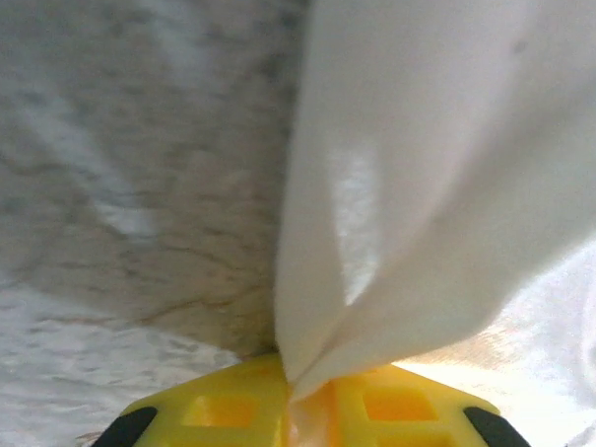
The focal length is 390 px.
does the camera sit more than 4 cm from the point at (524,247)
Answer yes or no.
yes
